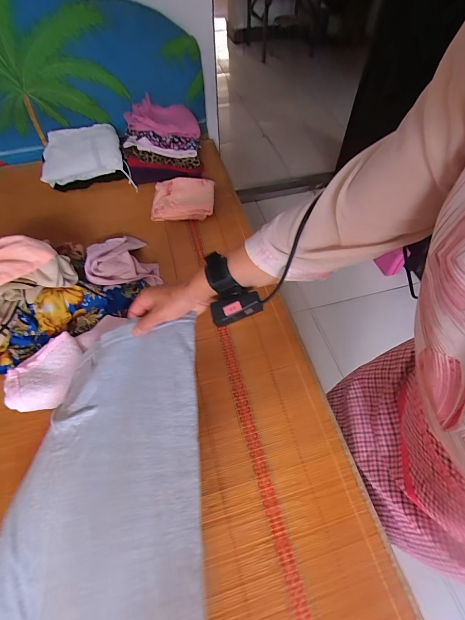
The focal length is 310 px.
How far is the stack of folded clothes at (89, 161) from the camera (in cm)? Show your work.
Edges: (40, 180), (133, 180)
Physical size ≈ 30.1 cm
Size in pixels = 133 − 40 = 93 px
Depth = focal length × physical size ÷ size in pixels = 310 × 30.1 ÷ 93 = 100.3 cm
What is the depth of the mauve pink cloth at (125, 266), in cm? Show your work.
Edges: (84, 267), (159, 267)
Physical size ≈ 19.9 cm
Size in pixels = 159 − 84 = 75 px
Depth = focal length × physical size ÷ size in pixels = 310 × 19.9 ÷ 75 = 82.3 cm
